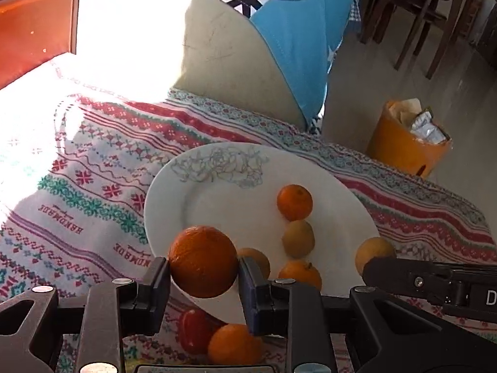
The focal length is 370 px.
Estimate the orange's real width, not how big it looks in the image. Tell me briefly. -> The orange: about 0.026 m.
distance from camera to the orange? Tell me briefly. -> Depth: 0.130 m.
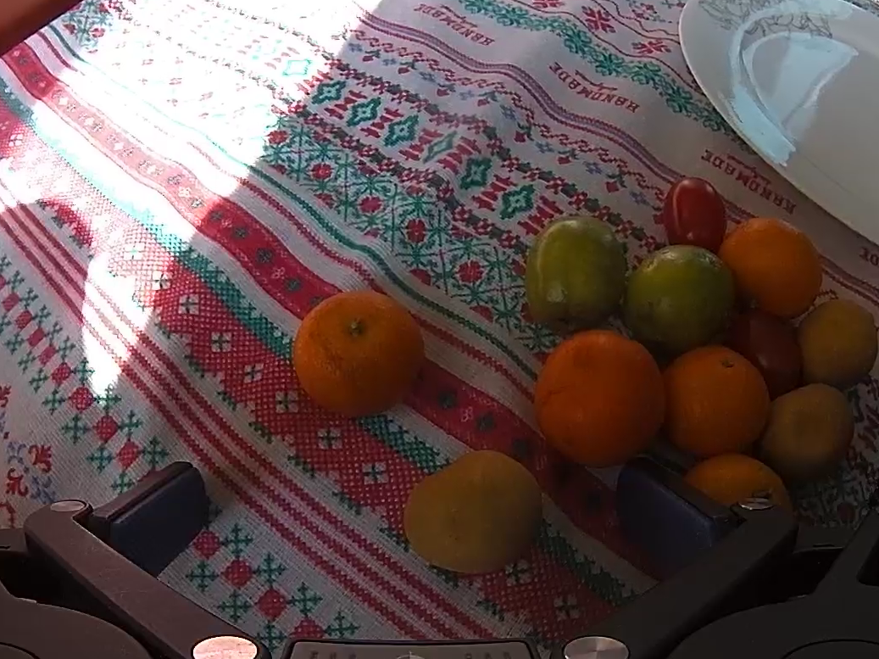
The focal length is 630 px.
Estimate the yellow-green fruit's real width, not how big it looks in the image. Tell me briefly. -> The yellow-green fruit: about 0.031 m.
distance from camera to the yellow-green fruit? Tell me briefly. -> Depth: 0.128 m.
